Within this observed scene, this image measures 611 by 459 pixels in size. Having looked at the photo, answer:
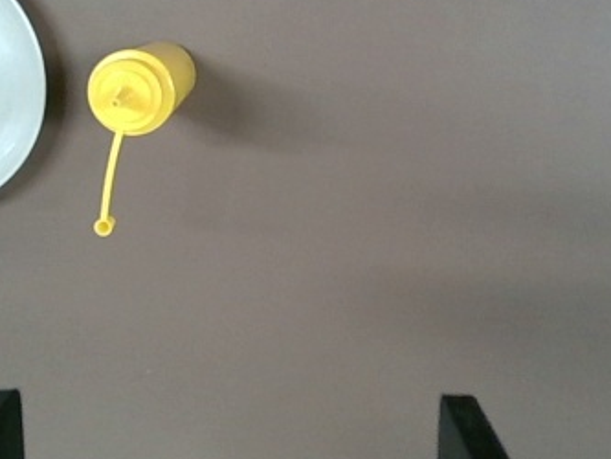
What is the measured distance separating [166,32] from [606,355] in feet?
1.399

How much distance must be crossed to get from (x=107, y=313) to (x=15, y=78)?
19.6 centimetres

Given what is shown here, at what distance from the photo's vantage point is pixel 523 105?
0.524m

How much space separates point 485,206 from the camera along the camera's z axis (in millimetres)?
547

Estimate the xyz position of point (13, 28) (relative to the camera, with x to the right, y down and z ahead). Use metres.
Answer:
(-0.209, -0.144, 0.489)

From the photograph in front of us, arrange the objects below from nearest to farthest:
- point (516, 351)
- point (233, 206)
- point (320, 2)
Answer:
1. point (320, 2)
2. point (233, 206)
3. point (516, 351)

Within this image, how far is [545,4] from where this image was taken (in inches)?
19.77

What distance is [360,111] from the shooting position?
0.523m

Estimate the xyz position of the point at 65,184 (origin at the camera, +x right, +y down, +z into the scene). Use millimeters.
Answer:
(-184, -35, 538)

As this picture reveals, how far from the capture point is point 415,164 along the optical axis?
0.536 m

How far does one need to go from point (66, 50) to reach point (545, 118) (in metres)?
0.358

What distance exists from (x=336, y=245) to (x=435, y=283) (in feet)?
0.275

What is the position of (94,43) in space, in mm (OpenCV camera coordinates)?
(-155, -137, 505)

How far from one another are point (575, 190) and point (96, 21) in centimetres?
38.0

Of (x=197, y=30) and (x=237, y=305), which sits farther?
(x=237, y=305)

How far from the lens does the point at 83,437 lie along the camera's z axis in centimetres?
60.3

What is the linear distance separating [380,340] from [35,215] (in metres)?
0.288

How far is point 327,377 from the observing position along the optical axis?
1.930 ft

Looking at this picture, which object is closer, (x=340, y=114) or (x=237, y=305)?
(x=340, y=114)

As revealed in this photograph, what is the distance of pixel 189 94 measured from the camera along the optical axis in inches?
20.38

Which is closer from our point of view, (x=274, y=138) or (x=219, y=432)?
(x=274, y=138)

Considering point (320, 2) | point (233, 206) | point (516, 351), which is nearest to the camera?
point (320, 2)

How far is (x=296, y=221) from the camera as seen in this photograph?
0.548 m
